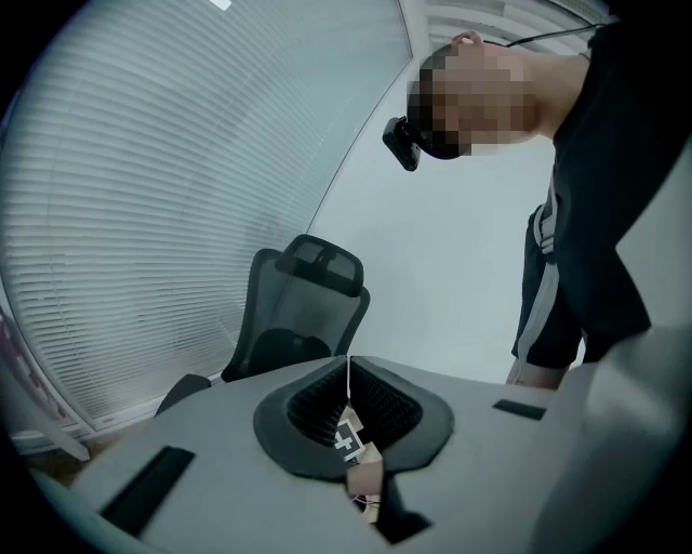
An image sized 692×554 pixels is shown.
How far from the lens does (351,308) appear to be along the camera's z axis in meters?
0.731

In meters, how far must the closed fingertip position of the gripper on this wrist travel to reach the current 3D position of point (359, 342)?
0.749

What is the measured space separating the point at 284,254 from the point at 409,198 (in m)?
0.614

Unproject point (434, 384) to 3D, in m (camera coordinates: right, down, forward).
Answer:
(0.041, 0.052, 0.064)

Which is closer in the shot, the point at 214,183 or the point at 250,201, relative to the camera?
the point at 214,183

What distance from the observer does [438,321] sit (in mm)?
712

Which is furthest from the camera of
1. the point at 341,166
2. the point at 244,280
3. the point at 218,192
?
the point at 341,166

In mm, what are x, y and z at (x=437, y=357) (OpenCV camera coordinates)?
(460, 421, 721)

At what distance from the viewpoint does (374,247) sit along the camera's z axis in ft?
2.476

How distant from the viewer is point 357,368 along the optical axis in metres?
0.095

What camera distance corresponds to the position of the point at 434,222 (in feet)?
2.284

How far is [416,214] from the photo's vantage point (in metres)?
0.708

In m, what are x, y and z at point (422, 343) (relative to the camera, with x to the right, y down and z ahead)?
(0.373, 0.339, 0.735)

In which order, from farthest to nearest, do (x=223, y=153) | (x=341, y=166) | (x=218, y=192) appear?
1. (x=341, y=166)
2. (x=218, y=192)
3. (x=223, y=153)

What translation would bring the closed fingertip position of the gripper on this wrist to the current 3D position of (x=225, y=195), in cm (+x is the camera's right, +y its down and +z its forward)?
(-38.1, -29.9, 29.3)

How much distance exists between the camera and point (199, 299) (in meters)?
0.479

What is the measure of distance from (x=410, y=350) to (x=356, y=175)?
91.8 centimetres

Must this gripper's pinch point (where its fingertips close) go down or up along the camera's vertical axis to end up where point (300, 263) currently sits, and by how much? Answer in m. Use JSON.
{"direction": "up", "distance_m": 0.100}

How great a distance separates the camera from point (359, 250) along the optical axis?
2.521ft

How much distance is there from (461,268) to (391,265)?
0.335 m

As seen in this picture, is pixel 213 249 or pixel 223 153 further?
pixel 213 249

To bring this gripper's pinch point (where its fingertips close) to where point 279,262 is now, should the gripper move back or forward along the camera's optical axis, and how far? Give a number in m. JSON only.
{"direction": "forward", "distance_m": 0.461}

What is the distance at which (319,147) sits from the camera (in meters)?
0.584

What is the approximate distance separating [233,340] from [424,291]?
3.242 ft

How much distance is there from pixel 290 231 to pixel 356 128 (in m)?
0.631

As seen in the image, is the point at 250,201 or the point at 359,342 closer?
the point at 250,201

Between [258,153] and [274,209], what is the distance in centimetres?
22.0
